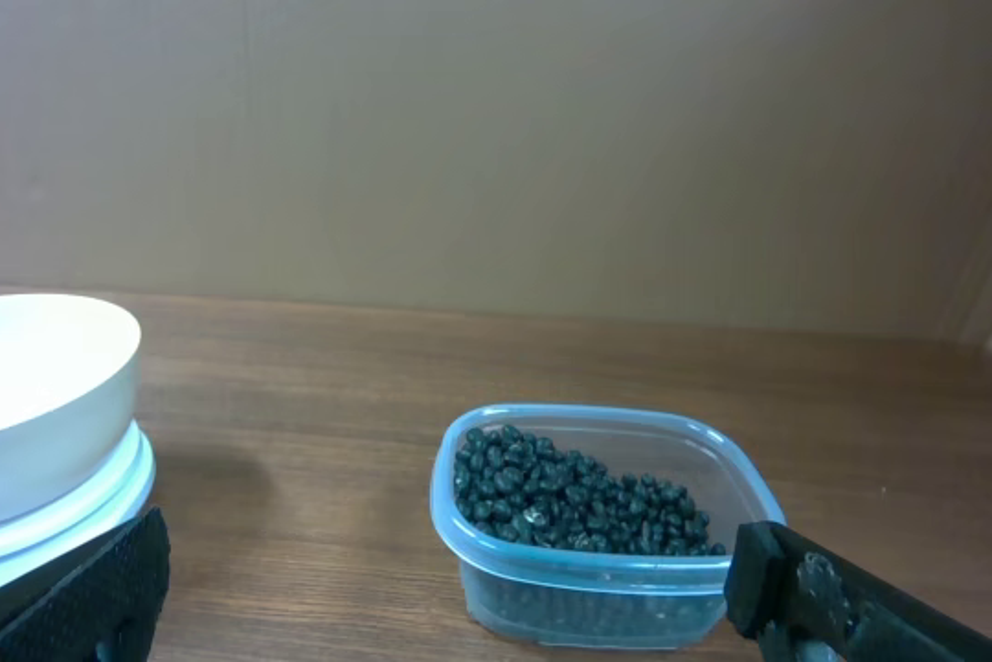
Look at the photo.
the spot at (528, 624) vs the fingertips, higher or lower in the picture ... Lower
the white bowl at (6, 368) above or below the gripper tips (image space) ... Above
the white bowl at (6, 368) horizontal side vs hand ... Left
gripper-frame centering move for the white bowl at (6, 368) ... Left by 28.4 cm; down by 10.3 cm
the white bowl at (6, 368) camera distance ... 36.7 cm
